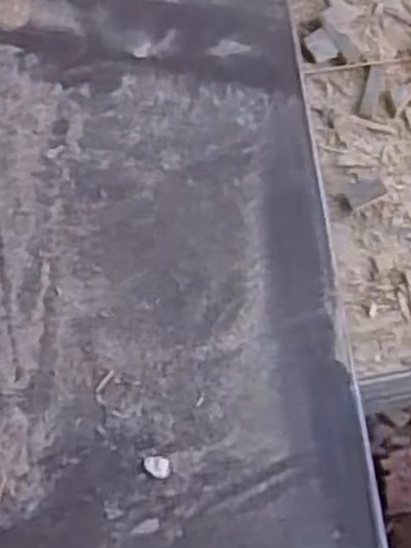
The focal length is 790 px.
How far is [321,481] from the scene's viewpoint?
684 millimetres

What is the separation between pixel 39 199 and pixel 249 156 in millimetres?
186

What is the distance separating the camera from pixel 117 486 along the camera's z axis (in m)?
0.666

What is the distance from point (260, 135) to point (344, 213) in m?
0.136

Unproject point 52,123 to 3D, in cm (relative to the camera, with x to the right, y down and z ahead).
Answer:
(-13.2, -13.3, 70.5)

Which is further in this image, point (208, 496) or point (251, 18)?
point (251, 18)

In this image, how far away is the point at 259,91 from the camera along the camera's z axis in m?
0.733

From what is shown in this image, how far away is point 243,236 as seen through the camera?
0.709 metres

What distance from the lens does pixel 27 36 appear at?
0.715 meters

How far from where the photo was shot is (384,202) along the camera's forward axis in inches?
31.74

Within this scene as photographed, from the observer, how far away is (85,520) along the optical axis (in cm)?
66.2

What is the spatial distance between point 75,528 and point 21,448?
7.3 centimetres

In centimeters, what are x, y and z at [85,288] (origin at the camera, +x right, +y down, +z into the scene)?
(-9.7, 0.9, 68.6)

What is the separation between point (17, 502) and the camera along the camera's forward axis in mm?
657

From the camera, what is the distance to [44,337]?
67.7 centimetres

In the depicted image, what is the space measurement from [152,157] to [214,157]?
55mm

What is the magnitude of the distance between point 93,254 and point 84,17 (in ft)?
0.726

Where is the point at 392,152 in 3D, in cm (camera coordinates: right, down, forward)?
(19.9, -12.9, 82.3)

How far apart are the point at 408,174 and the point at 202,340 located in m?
0.296
